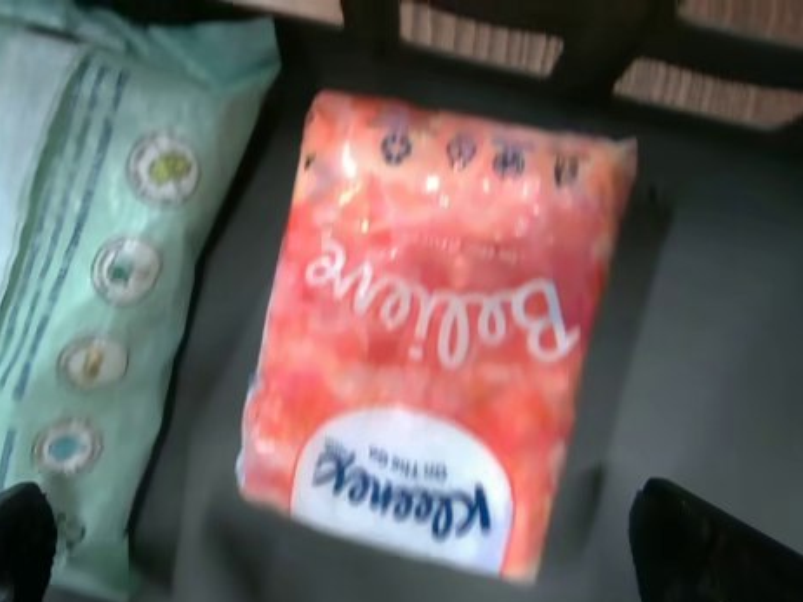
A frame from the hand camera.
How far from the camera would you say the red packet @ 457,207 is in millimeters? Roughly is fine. ~85 mm.
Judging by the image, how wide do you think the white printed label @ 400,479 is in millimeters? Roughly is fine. ~23 mm.
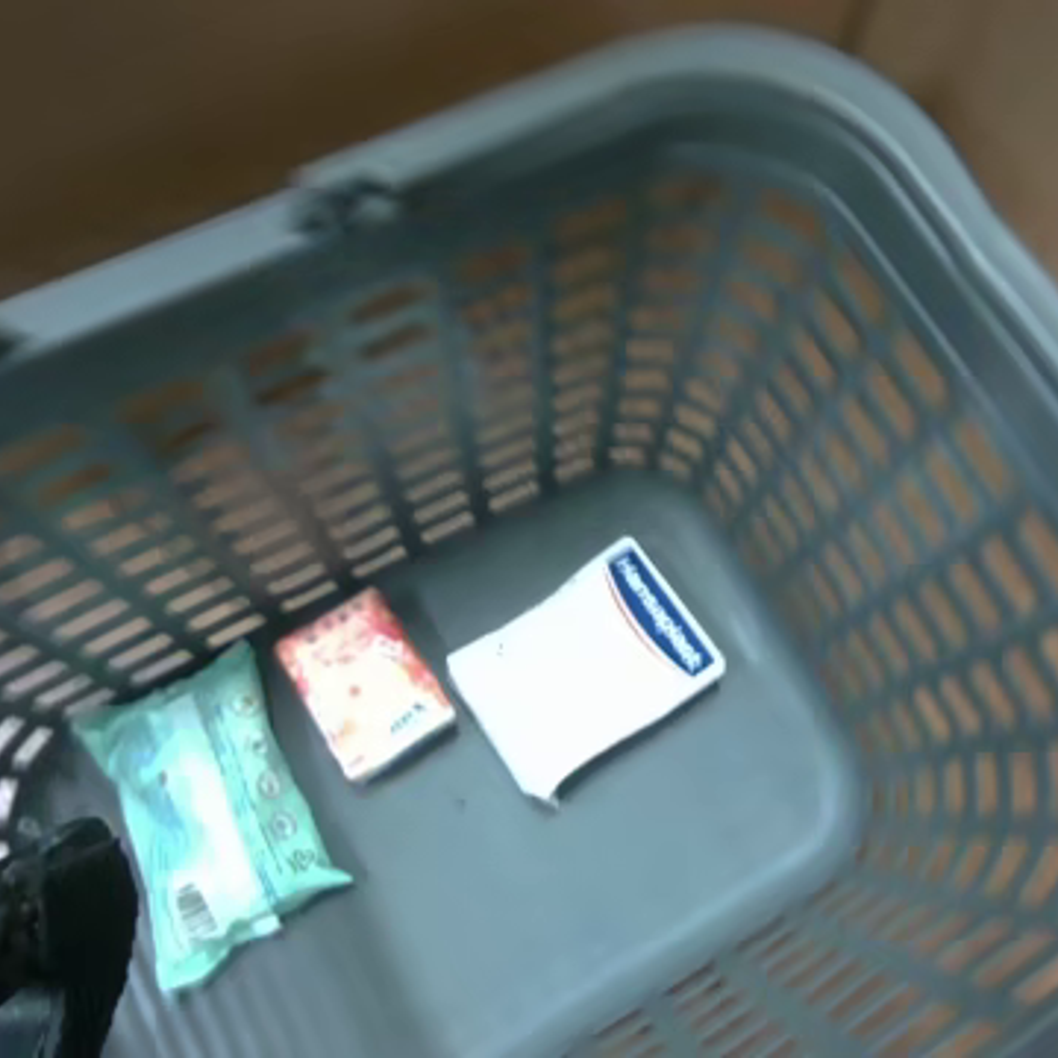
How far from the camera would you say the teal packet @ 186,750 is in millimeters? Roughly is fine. ~410 mm.
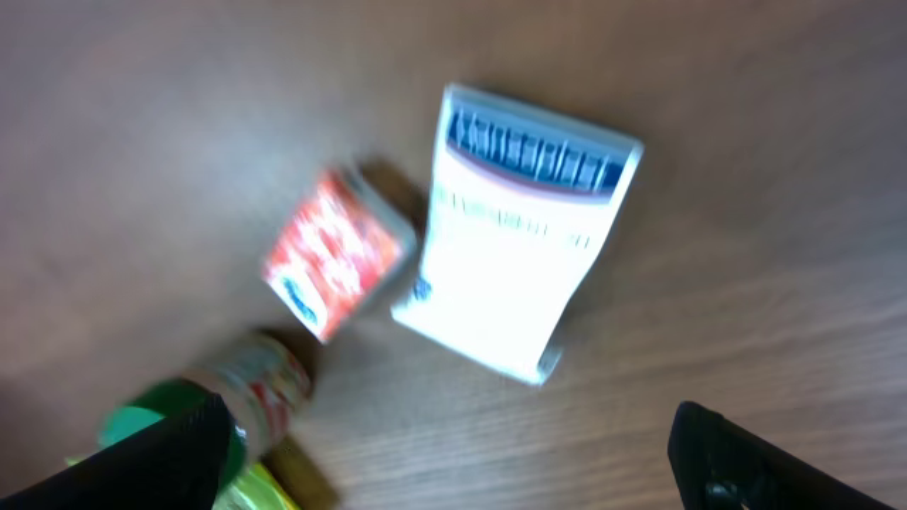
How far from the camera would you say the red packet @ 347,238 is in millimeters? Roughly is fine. ~213 mm.
